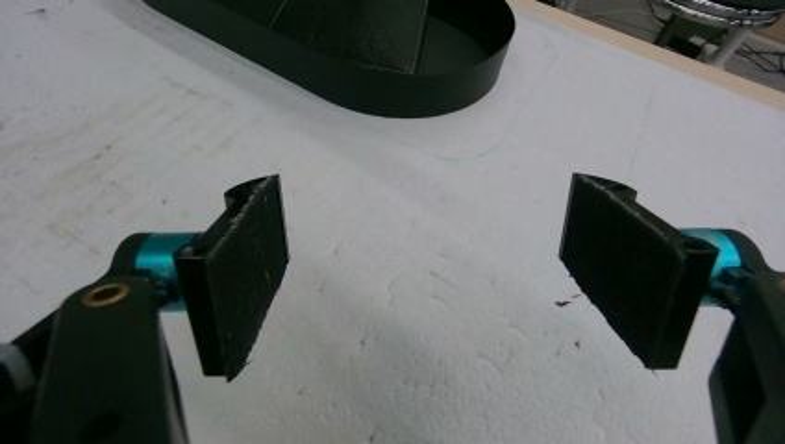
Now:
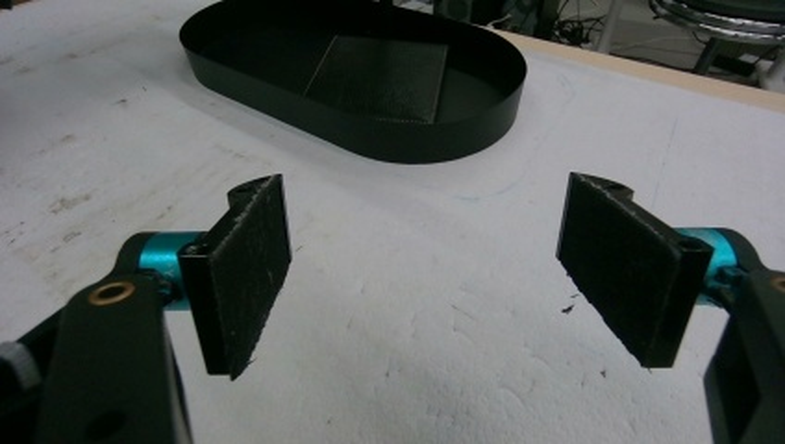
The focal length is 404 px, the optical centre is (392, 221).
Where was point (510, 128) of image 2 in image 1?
[492, 87]
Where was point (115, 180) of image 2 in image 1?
[36, 108]
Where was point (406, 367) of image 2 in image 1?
[382, 335]
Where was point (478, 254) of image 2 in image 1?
[458, 219]
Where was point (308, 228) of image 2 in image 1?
hidden
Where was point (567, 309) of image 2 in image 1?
[544, 280]
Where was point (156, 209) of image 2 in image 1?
[92, 148]
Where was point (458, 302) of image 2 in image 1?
[437, 268]
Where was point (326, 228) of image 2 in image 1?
[295, 182]
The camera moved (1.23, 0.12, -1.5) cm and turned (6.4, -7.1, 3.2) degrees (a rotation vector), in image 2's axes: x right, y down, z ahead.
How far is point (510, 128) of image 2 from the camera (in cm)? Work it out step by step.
Match in image 1: (492, 87)
Lens distortion: small
Without the rotation = (492, 87) rotated by (-6.4, 7.1, -3.2) degrees = (536, 125)
Shift in x = 536 - 510 = 26 px
Pixels from centre = 536 - 392 = 144 px
Depth = (focal length * move right - pixels from centre * move ahead) / shift = (404 * 1.23 - 144 * (-1.5)) / 26 = (496.92 - (-216)) / 26 = 712.92 / 26 = 27.4 cm
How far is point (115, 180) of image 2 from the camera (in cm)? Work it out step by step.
Match in image 1: (36, 108)
Lens distortion: small
Without the rotation = (36, 108) rotated by (-6.4, 7.1, -3.2) degrees = (119, 180)
Shift in x = 119 - 115 = 4 px, too small to triangulate
Estimated depth: about 24.9 cm
